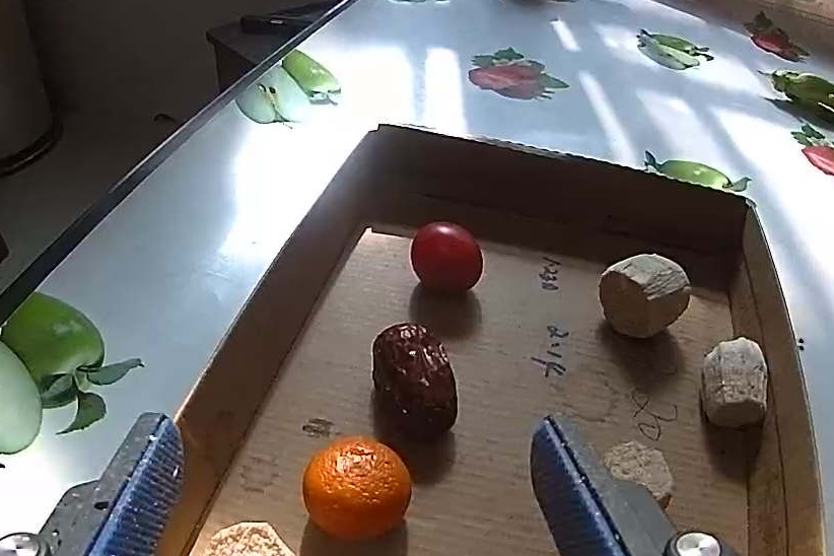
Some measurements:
Would a line sliding down from the top of the photo reach the red tomato @ (446, 256) before the dark date? yes
Pushing a blind up over this picture from the bottom, which disappears first: the red tomato @ (446, 256) or the dark date? the dark date
After flipping this image so top swaps with bottom, is the shallow cardboard tray @ (776, 386) on the right or left? right
Is the shallow cardboard tray @ (776, 386) less or more of a hazard to an arm working on the left side of the view than to one on the right? less
